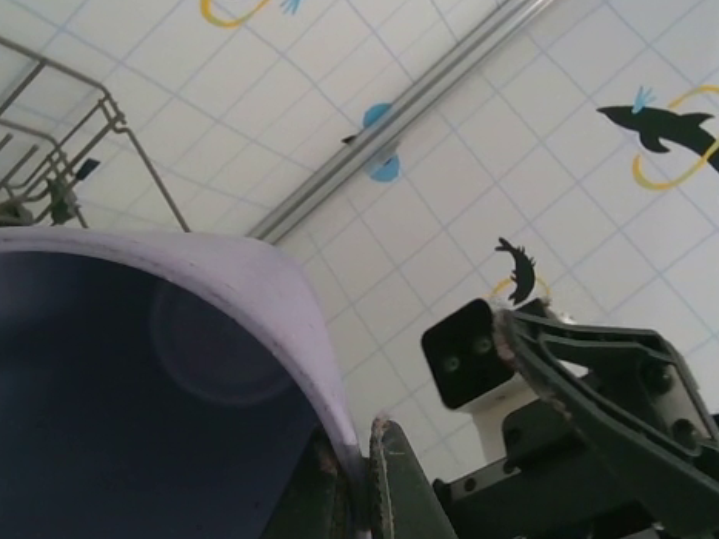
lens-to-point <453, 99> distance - 80 cm.
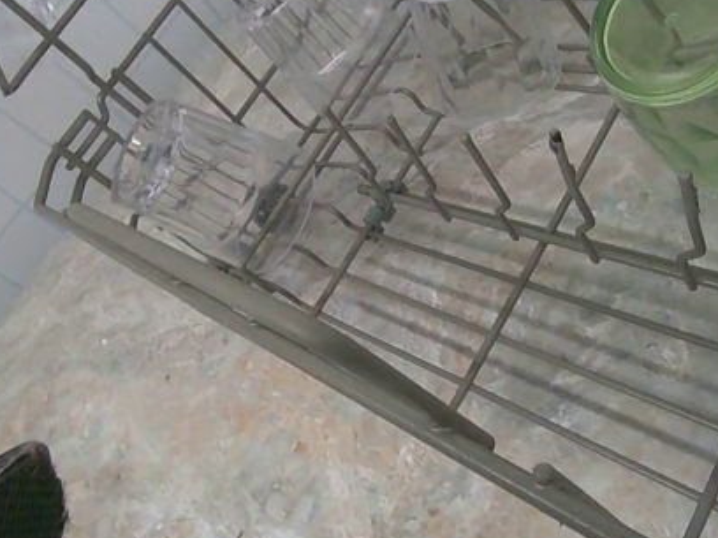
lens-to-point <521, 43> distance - 36 cm.
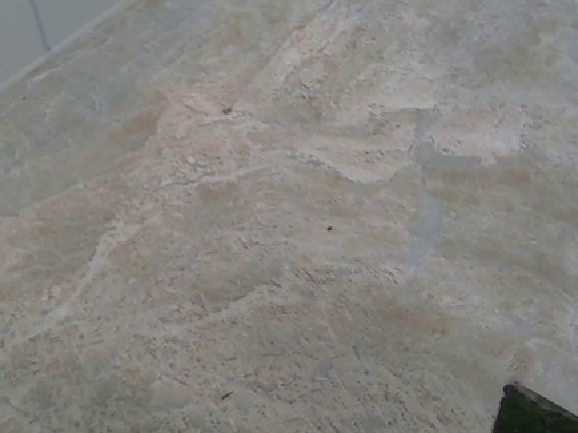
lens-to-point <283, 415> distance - 13 cm.
